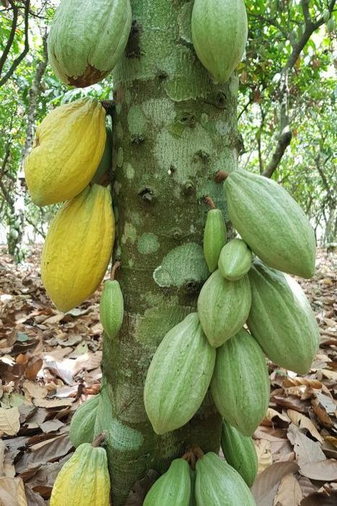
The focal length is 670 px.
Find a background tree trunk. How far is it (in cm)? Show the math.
Pixel: (21, 182)
Opposite edges: (14, 258), (45, 30)
Size in the image = √((45 − 14)² + (258 − 30)²) = 230 px
Actual size ≈ 133.4 cm
Distance = focal length × actual size / size in the image = 670 × 133.4 / 230 = 388.6 cm
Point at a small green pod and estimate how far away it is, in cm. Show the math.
Pixel: (239, 452)
Opposite edges: (223, 420), (254, 481)
Size in the image = √((254 − 223)² + (481 − 420)²) = 68 px
Actual size ≈ 10.5 cm
Distance = focal length × actual size / size in the image = 670 × 10.5 / 68 = 103.5 cm
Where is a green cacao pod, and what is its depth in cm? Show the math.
Pixel: (178, 375)
Opposite edges: (161, 433), (196, 313)
Size in the image = √((196 − 161)² + (433 − 313)²) = 125 px
Actual size ≈ 16.4 cm
Distance = focal length × actual size / size in the image = 670 × 16.4 / 125 = 87.9 cm
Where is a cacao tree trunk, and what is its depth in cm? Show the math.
Pixel: (160, 224)
Opposite edges: (139, 502), (175, 0)
Size in the image = √((175 − 139)² + (502 − 0)²) = 503 px
Actual size ≈ 73.1 cm
Distance = focal length × actual size / size in the image = 670 × 73.1 / 503 = 97.4 cm
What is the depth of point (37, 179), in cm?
93.3
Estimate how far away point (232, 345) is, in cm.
91.6
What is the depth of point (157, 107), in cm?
96.3
